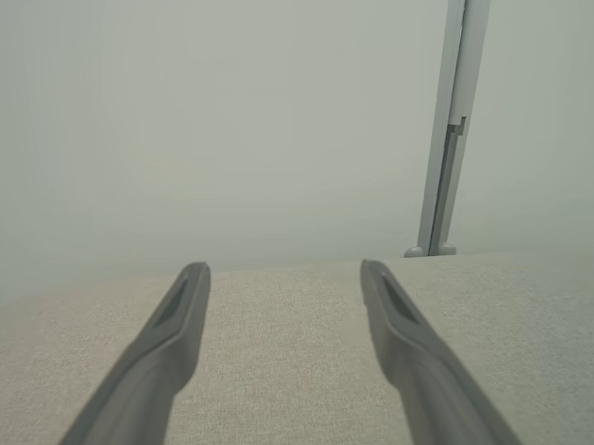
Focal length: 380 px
Of pixel (138,372) and pixel (347,285), the lower depth value goes to pixel (138,372).
The camera depth at pixel (582,138) is 29.7in.
Weighing pixel (215,7) against pixel (101,245) for camera distance, the nearer is pixel (215,7).
